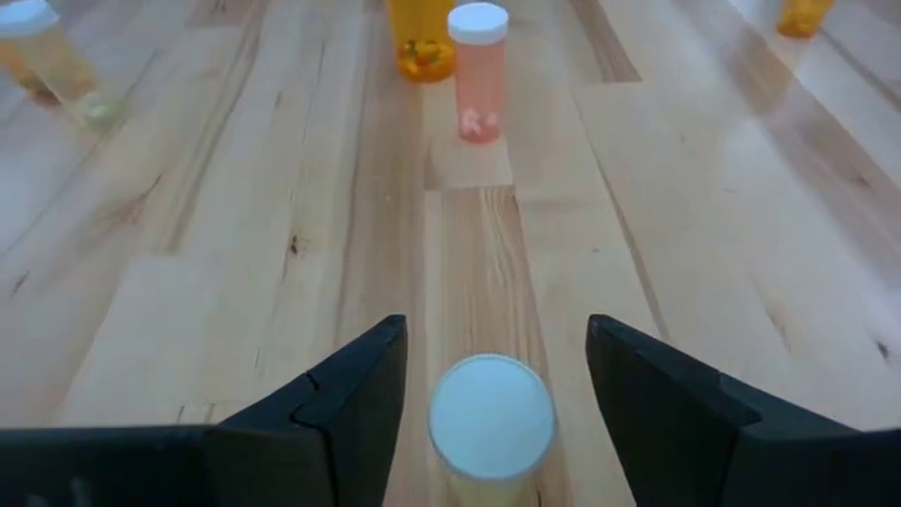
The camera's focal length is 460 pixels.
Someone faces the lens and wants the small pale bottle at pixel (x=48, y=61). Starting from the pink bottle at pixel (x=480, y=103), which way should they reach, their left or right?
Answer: right
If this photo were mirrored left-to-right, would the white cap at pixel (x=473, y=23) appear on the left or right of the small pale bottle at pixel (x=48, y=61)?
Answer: left
